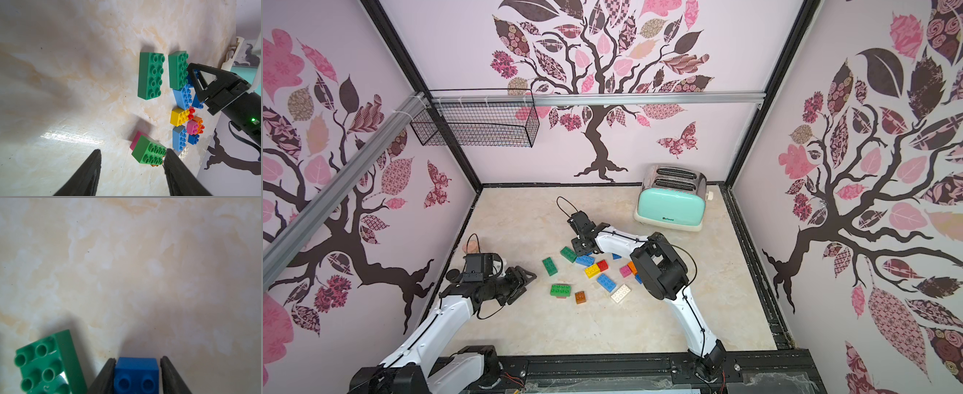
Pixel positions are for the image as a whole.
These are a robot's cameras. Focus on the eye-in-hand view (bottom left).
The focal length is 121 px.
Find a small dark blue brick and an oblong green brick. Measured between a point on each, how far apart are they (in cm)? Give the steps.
Small dark blue brick: pixel (136, 377), depth ≈ 7.9 cm
Oblong green brick: pixel (48, 371), depth ≈ 8.7 cm
Offset across the image ≈ 6.4 cm
Depth offset = 8.7 - 7.9 = 0.8 cm
Straight-line distance = √(offset across the image² + depth offset²) = √(6.4² + 0.8²) = 6.4 cm
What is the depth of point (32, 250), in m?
0.120
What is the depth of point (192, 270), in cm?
11.3
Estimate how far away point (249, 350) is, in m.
0.104
